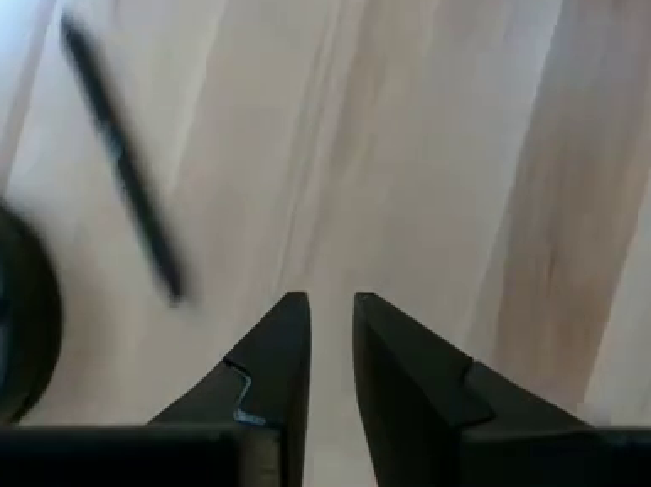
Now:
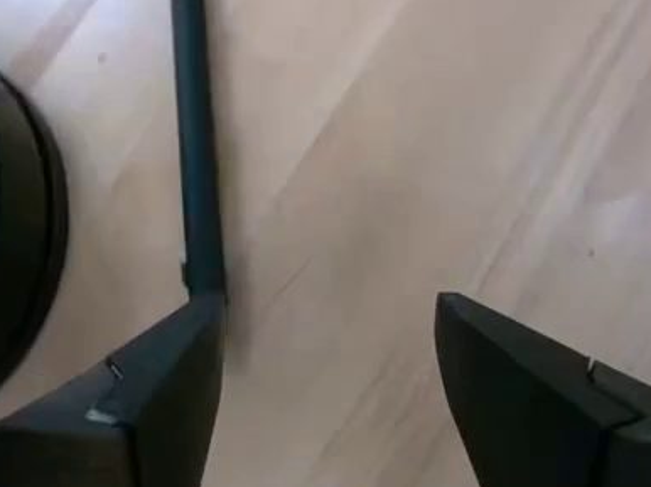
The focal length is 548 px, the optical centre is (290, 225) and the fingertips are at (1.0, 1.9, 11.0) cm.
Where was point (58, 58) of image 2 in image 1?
[14, 167]
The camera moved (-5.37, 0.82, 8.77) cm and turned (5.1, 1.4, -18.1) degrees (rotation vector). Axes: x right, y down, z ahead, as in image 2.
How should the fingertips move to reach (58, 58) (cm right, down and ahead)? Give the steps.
In image 1: (14, 167)
Lens distortion: small
With the camera's turn undone = (14, 167) rotated by (-5.1, -1.4, 18.1) degrees = (25, 130)
Shift in y = 130 − 58 = 72 px
Pixels from centre = 130 − 225 = -95 px
Depth = (focal length × move down − pixels from centre × move ahead) ÷ shift = (548 × 0.82 − (-95) × 8.77) ÷ 72 = (449.36 − (-833.15)) ÷ 72 = 1282.51 ÷ 72 = 17.8 cm
Right of the camera = (x − centre x) × depth ÷ focal length = (58 − 290) × 17.8 ÷ 548 = -7.5 cm
Down from the camera = (y − centre y) × depth ÷ focal length = (58 − 225) × 17.8 ÷ 548 = -5.4 cm
From the fingertips = (right, down, depth) − fingertips = (-7.5, -5.4, 17.8) − (1.0, 1.9, 11.0) = (-8.5, -7.3, 6.8) cm
Between the fingers? no
